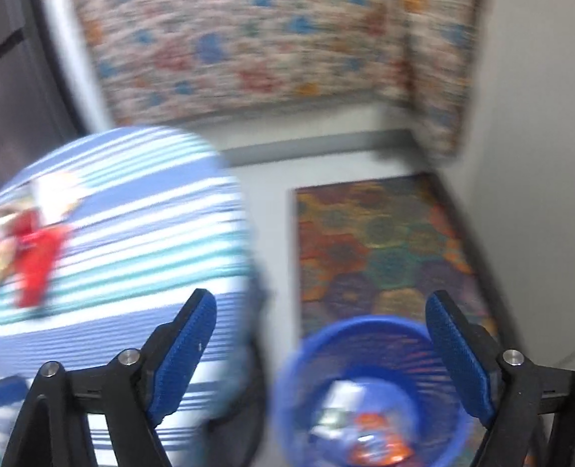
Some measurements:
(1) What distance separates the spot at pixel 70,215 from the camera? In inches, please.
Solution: 13.6
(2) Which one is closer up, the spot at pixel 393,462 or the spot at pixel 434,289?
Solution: spot at pixel 393,462
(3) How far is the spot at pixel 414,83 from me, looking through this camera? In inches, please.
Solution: 28.3
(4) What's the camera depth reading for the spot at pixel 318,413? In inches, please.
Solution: 19.9
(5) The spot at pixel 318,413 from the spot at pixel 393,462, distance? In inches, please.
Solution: 6.7
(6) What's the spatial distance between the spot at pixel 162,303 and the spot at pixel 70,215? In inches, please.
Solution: 9.2
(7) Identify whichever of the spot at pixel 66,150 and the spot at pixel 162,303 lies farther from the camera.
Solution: spot at pixel 66,150
